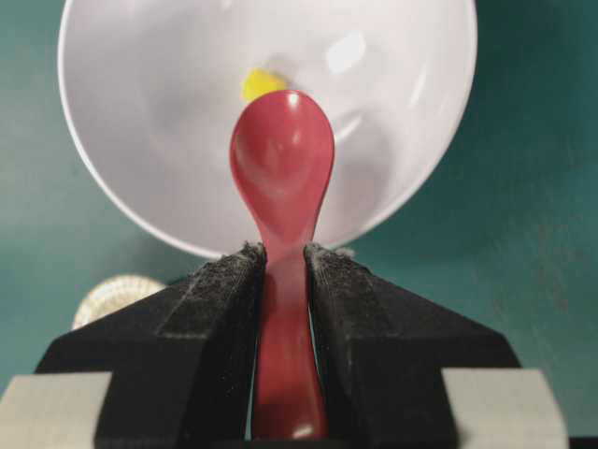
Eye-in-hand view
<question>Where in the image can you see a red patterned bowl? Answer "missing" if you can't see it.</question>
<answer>missing</answer>
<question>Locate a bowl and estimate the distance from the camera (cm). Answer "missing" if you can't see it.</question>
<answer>[140, 112], 25.0 centimeters</answer>
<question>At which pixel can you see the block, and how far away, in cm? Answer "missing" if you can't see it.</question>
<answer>[263, 83], 24.9 centimeters</answer>
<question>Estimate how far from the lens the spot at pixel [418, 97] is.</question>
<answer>21.6 centimeters from the camera.</answer>
